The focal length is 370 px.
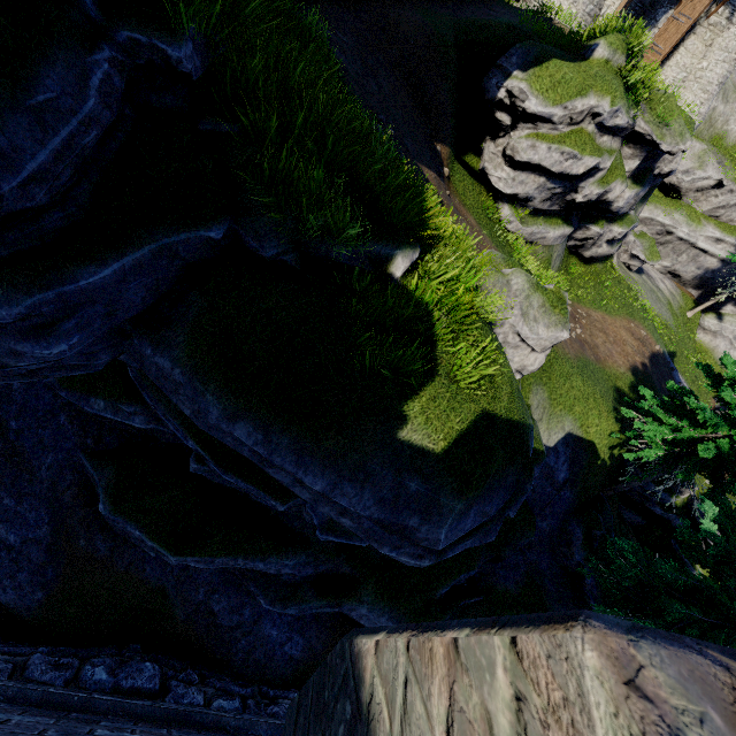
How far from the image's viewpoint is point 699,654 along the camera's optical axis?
26.4 inches

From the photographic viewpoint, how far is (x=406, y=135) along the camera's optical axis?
10.9 metres

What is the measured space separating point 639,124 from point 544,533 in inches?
671

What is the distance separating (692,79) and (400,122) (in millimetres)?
23029

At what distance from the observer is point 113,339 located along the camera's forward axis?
5.26 metres

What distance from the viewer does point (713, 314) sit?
97.9ft

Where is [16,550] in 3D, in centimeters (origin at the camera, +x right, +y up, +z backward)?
(-833, -432, -873)

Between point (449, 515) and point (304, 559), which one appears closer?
point (449, 515)

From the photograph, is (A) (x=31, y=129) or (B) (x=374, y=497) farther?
(B) (x=374, y=497)

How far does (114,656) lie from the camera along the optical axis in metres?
8.41

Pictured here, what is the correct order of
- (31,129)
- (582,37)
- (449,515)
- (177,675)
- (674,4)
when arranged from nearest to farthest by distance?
1. (31,129)
2. (449,515)
3. (177,675)
4. (582,37)
5. (674,4)

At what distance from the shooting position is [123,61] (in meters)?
4.08

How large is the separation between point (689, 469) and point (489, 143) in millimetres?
13783

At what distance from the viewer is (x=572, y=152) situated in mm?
13391

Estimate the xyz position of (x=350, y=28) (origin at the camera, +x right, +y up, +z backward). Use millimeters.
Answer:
(-507, 9674, -10477)

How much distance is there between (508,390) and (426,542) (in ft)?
9.51

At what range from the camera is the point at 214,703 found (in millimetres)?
8023

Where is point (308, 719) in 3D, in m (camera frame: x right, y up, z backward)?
(-0.24, -1.41, -1.47)

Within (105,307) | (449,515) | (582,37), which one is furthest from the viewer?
(582,37)

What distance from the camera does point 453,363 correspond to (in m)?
5.96

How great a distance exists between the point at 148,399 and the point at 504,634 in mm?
8473

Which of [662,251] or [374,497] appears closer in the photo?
[374,497]

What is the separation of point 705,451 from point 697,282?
83.4 ft
